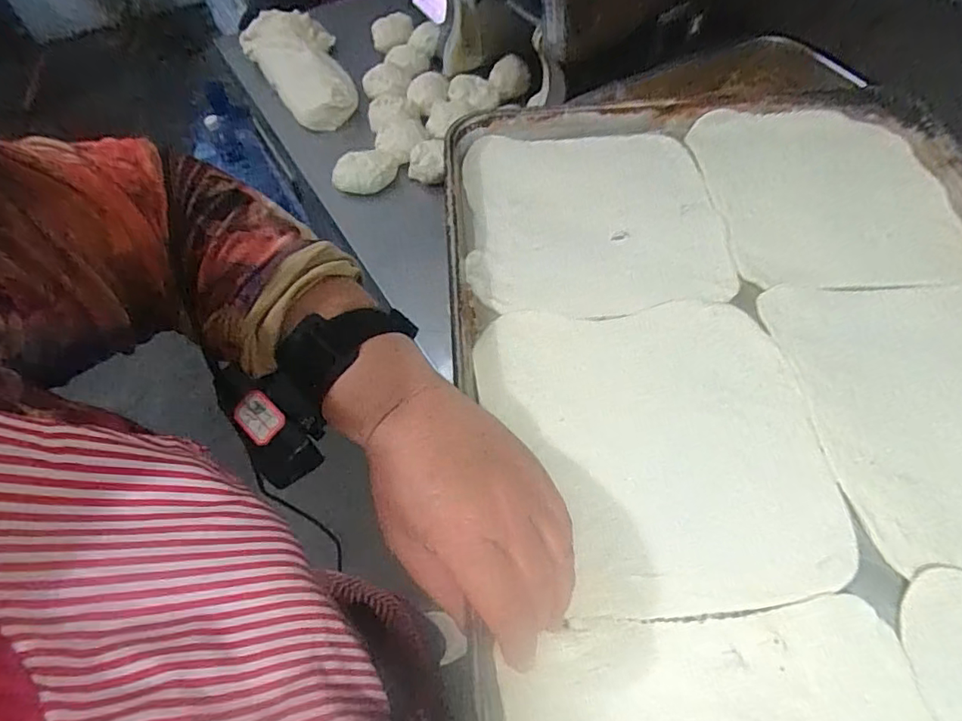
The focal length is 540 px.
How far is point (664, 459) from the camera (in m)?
0.317
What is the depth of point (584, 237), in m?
0.413
